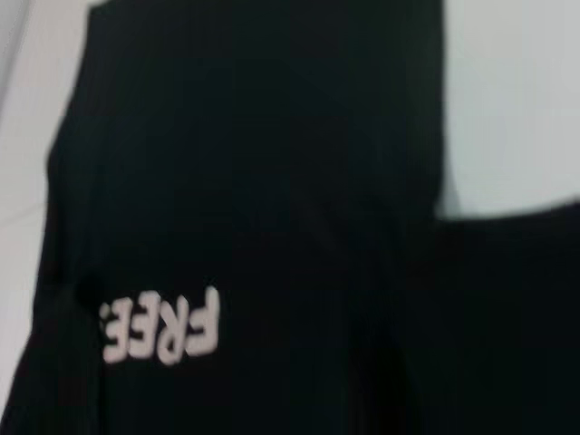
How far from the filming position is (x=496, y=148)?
11.80 inches

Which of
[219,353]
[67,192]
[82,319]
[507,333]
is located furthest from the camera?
[67,192]

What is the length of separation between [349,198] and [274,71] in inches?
6.35

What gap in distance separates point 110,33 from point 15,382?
44.1 cm

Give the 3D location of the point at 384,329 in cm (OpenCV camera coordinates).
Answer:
(5.0, 6.2, 30.7)

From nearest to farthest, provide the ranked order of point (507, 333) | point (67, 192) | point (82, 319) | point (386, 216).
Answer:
1. point (507, 333)
2. point (386, 216)
3. point (82, 319)
4. point (67, 192)

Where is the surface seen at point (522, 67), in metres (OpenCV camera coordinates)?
(0.125, -0.084, 0.305)

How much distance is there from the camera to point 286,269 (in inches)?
14.64

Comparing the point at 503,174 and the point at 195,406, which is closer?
the point at 503,174

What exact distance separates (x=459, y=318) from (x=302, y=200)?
14.3cm

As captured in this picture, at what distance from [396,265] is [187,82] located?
0.329 m

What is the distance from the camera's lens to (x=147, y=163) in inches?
21.60

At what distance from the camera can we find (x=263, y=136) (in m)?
0.438

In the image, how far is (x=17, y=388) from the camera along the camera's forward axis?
0.561 meters

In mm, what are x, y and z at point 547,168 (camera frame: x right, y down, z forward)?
(126, -26, 277)

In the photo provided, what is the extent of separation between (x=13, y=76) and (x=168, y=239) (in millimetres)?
675

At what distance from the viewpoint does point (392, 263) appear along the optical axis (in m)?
0.314

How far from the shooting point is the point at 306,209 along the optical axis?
0.376 metres

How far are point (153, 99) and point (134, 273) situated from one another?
195mm

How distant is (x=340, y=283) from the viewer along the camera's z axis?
0.337 meters

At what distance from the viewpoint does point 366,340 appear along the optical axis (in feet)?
1.025

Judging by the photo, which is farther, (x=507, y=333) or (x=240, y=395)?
(x=240, y=395)

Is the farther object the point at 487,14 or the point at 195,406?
the point at 195,406
